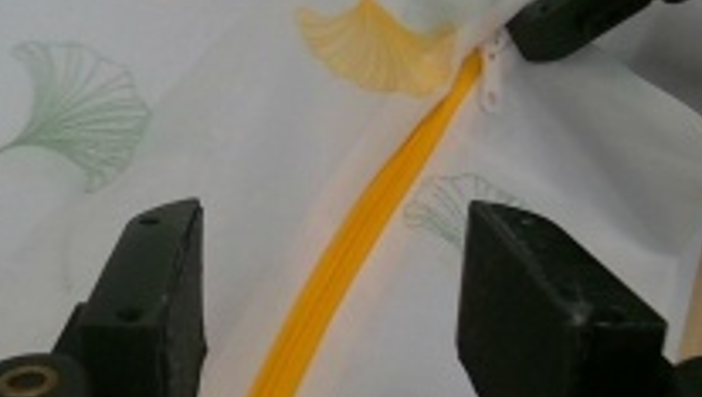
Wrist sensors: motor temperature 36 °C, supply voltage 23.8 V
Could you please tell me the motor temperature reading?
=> 36 °C
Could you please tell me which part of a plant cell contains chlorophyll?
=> The chloroplast
What is the direct line distance between pixel (415, 252) and the zipper at (289, 354), in m? Return JSON.
=> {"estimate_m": 0.050}
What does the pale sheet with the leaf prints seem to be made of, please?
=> Fabric or thin plastic
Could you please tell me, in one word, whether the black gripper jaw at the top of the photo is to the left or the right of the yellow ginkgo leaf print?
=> Right
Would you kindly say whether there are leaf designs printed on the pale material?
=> Yes, there are.
